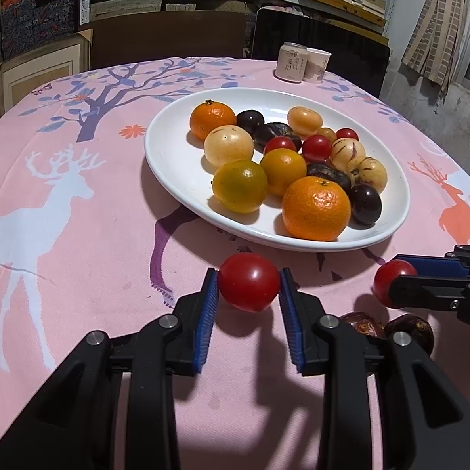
Would the red tomato at pixel x=247, y=290 need a longer hook than the paper cup to pull it in to the camera?
A. yes
B. no
Answer:
B
A time-of-flight sensor at the camera times light round trips. Which gives the shorter round trip: the paper cup or the red tomato at pixel x=247, y=290?
A. the red tomato
B. the paper cup
Answer:
A
If the photo were flipped vertically, which side would the paper cup be on, right or left?
A. right
B. left
Answer:
A
